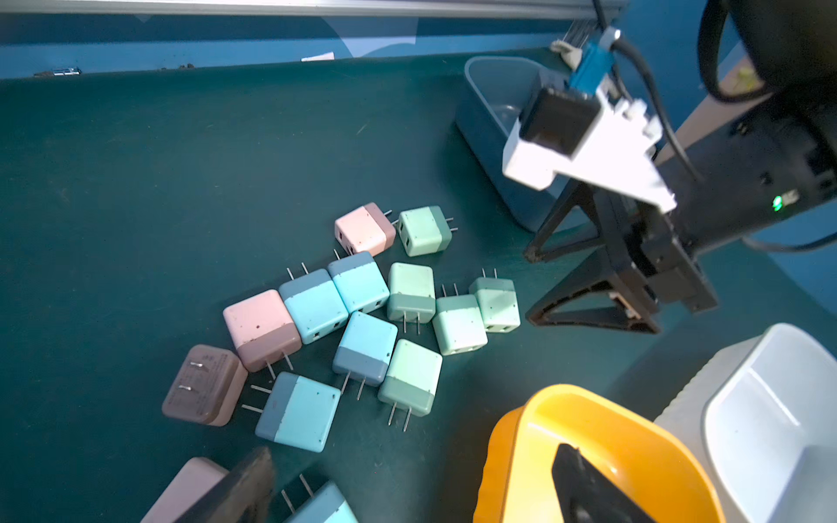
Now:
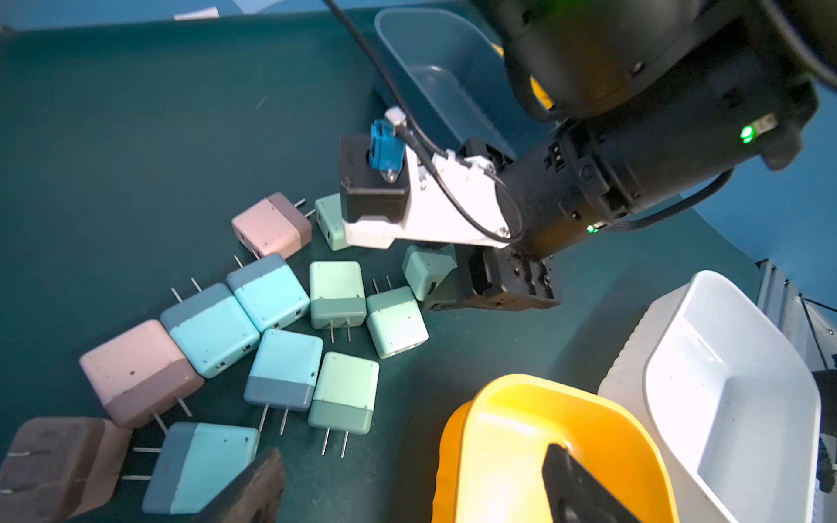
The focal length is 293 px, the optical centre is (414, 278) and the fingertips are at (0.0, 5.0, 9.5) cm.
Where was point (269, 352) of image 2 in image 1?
[355, 330]
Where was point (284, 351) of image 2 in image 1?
[367, 331]
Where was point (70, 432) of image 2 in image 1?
[221, 359]
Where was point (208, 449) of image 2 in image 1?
[305, 398]
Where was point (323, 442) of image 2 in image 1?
[389, 415]
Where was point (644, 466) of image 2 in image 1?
[697, 504]
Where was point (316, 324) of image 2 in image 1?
[392, 315]
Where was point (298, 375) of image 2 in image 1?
[377, 353]
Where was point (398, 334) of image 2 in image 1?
[461, 334]
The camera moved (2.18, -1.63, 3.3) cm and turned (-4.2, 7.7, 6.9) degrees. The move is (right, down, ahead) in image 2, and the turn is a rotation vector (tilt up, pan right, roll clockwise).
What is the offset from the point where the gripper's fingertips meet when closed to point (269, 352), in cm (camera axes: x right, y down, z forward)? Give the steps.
In image 1: (355, 330)
Lens distortion: small
Without the rotation = (355, 330) rotated by (4.2, -7.7, -6.9) degrees = (319, 319)
Parallax in x = 319 - 269 = 50 px
Pixels from centre = 319 - 414 = -95 px
Depth = (focal length · move right - pixels from centre · move ahead) / parallax = (293 · 2.18 - (-95) · 3.3) / 50 = (638.74 - (-313.5)) / 50 = 952.24 / 50 = 19.0 cm
Right of the camera ≈ -9.4 cm
Down from the camera ≈ 4.5 cm
From the fingertips = (right, down, depth) - fingertips = (-9.4, 4.5, 19.0) - (0.0, 5.0, 9.5) = (-9.4, -0.5, 9.5) cm
Would the fingertips close on that exact spot? no
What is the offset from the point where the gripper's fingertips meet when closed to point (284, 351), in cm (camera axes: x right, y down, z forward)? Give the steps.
In image 1: (367, 331)
Lens distortion: small
Without the rotation = (367, 331) rotated by (4.2, -7.7, -6.9) degrees = (332, 318)
Parallax in x = 332 - 284 = 48 px
Pixels from centre = 332 - 414 = -82 px
Depth = (focal length · move right - pixels from centre · move ahead) / parallax = (293 · 2.18 - (-82) · 3.3) / 48 = (638.74 - (-270.6)) / 48 = 909.34 / 48 = 18.9 cm
Right of the camera ≈ -8.4 cm
Down from the camera ≈ 4.4 cm
From the fingertips = (right, down, depth) - fingertips = (-8.4, 4.4, 18.9) - (0.0, 5.0, 9.5) = (-8.4, -0.6, 9.4) cm
Would the fingertips close on that exact spot? no
